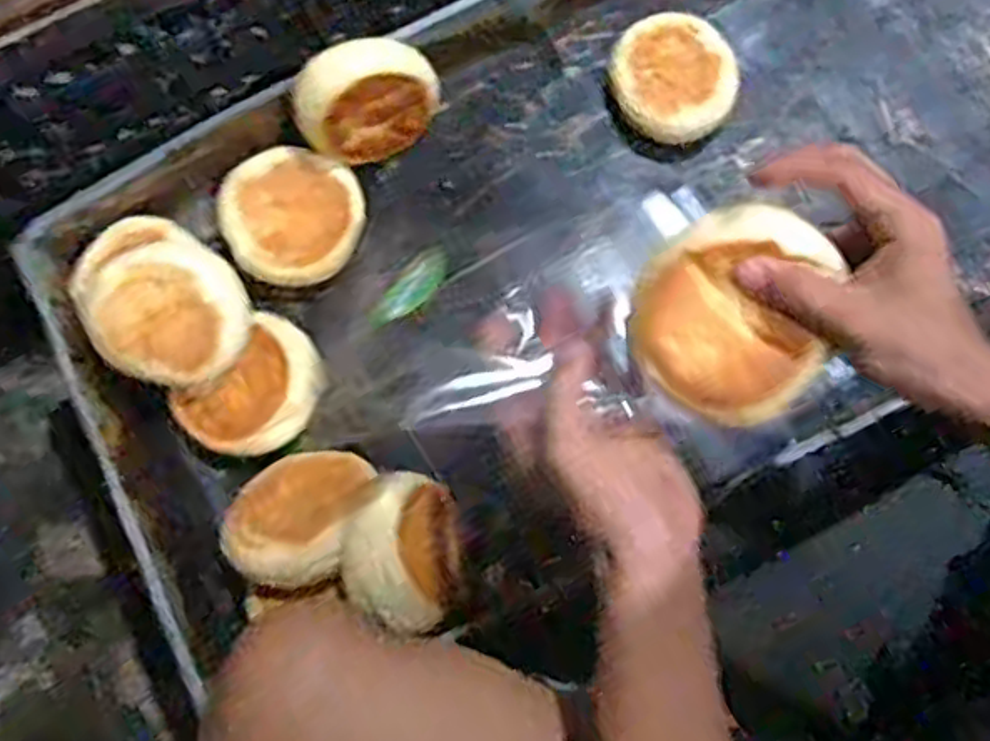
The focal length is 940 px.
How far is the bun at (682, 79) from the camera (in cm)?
70.1
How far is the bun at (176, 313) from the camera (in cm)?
62.6
